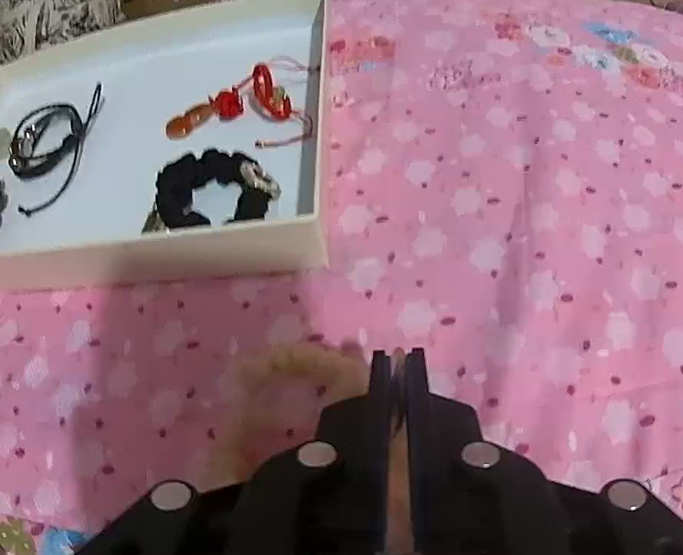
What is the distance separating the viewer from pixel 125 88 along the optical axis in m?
0.32

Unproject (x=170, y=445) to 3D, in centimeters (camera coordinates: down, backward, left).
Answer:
(6.5, -16.6, 6.7)

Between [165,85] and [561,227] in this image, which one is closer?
[561,227]

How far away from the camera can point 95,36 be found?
328mm

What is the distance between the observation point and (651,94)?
246 millimetres

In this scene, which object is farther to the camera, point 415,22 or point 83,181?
point 415,22

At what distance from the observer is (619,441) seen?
14.2 centimetres

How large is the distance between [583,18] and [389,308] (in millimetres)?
315

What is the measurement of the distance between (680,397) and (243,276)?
19.0 centimetres

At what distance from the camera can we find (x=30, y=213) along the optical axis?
251mm

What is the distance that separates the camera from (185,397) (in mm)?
178

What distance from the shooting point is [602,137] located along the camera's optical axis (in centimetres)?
22.3

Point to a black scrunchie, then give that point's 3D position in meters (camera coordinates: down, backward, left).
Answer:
(210, 188), at (-0.046, -0.242, 0.070)

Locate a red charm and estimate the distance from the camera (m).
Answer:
(227, 104), 0.268 m

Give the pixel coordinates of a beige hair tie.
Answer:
(294, 371)

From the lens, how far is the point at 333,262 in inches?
8.16

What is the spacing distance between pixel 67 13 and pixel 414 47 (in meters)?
0.61

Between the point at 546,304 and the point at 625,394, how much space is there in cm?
4.9

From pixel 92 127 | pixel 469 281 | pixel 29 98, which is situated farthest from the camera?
pixel 29 98

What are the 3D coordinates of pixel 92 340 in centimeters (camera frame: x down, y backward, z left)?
(3.1, -19.8, 11.6)
